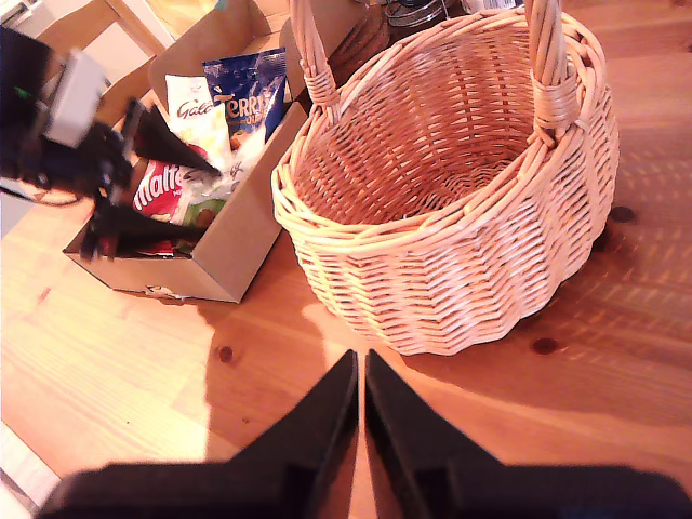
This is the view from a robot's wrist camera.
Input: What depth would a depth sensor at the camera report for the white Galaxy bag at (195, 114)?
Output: 54.0 centimeters
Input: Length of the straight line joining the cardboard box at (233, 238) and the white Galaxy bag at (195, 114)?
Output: 19.1 centimeters
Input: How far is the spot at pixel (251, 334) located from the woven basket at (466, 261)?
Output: 22.6 centimeters
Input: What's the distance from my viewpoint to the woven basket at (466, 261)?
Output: 24.3 centimeters
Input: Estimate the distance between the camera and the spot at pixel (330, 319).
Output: 38.1 centimeters
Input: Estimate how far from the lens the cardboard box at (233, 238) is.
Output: 43.2 centimeters
